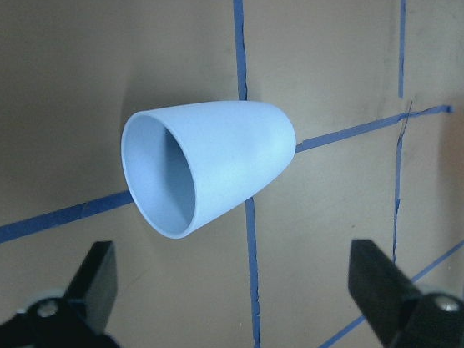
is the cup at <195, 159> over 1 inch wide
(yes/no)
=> yes
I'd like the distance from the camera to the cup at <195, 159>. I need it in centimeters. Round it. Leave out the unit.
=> 21
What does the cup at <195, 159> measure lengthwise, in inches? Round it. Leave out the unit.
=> 5
